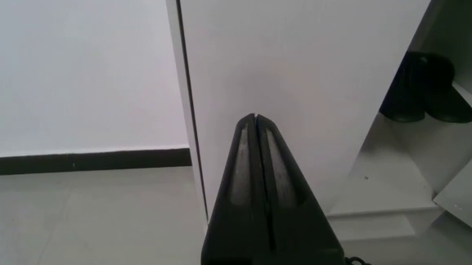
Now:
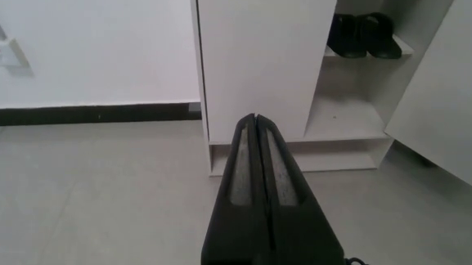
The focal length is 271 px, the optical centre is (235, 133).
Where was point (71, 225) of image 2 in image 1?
out of view
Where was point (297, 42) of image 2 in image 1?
[333, 113]
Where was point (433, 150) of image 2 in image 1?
out of view
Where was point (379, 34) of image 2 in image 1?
[436, 83]
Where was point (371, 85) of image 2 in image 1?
[411, 133]
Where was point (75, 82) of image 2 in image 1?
[40, 128]
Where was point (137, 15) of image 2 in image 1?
[110, 51]
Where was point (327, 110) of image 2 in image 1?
[356, 167]
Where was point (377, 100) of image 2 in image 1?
[420, 154]
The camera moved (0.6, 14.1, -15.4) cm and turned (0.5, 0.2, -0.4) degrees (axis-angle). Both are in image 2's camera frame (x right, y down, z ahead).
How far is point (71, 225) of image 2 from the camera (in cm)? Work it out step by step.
Match in image 1: out of view, so can't triangulate
Depth by eye ≈ 62.7 cm
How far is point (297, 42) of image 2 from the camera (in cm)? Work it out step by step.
Match in image 1: (333, 113)
Lens distortion: small
Corrected for the turn = (333, 113) rotated by (-0.5, -0.2, 0.4) degrees = (332, 116)
Parallax in y = 116 − 42 = 74 px
Pixels from centre = 116 − 133 = -17 px
Depth = (focal length × move down − pixels from centre × move ahead) ÷ parallax = (271 × 14.1 − (-17) × (-15.4)) ÷ 74 = (3821.1 − 261.8) ÷ 74 = 3559.3 ÷ 74 = 48.1 cm
